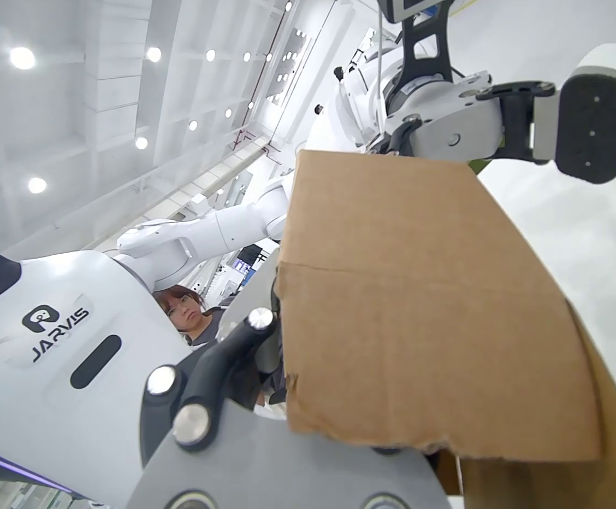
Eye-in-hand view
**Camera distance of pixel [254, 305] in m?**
0.093 metres.

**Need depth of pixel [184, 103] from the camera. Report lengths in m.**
5.046 metres.

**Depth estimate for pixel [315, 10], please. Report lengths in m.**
5.676 metres.

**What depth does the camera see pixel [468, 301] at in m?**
0.063 metres.

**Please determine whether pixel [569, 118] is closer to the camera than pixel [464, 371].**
No.

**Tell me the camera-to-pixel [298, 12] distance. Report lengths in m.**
5.811 metres.

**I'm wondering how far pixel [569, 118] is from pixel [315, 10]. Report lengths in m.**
8.051 metres.

